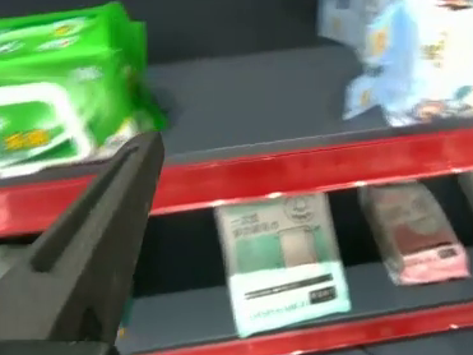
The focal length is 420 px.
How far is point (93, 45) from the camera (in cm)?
26.5
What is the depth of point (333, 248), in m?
0.65
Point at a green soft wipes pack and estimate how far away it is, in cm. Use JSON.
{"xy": [9, 87], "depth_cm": 26.2}
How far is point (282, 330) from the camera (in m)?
0.62
